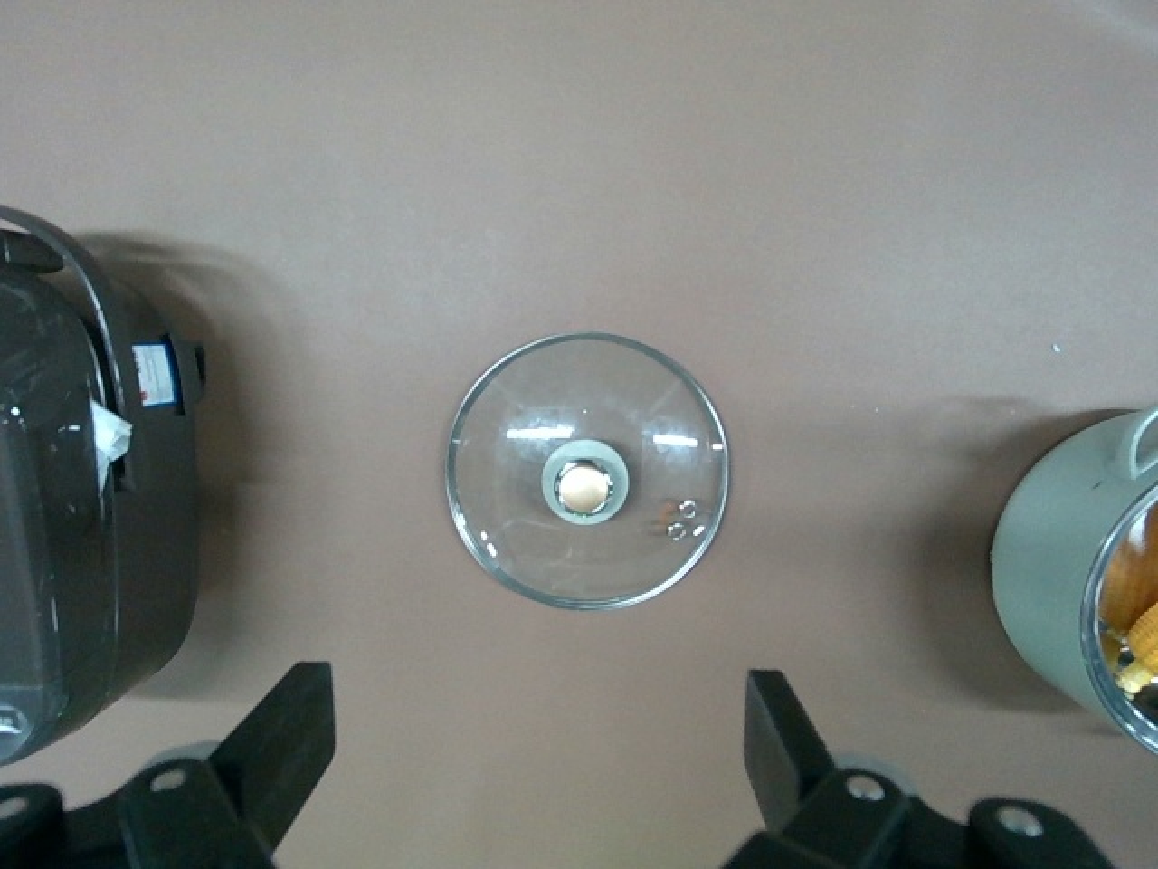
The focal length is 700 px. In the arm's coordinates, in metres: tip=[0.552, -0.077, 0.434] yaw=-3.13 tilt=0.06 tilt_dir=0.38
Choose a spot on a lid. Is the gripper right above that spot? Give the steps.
Lid: pixel (588, 451)
Going straight down, the gripper lands at: (597, 468)
Offset right in the image ≈ -0.008 m
Offset up in the image ≈ 0.011 m
Image right, in the arm's axes = (cos(yaw), sin(yaw)) = (cos(-3.13), sin(-3.13)) = (-1.000, -0.012)
Image up, in the arm's axes = (-sin(yaw), cos(yaw)) = (0.012, -1.000)
Move = offset right * image right + offset up * image up = -0.008 * (-1.000, -0.012) + 0.011 * (0.012, -1.000) = (0.008, -0.011) m
New position = tip + move = (0.552, -0.077) + (0.008, -0.011) = (0.560, -0.088) m
Distance to move = sqrt(0.008^2 + (-0.011)^2) = 0.014 m
Lined up (within 0.02 m)? 0.014 < 0.02, so yes
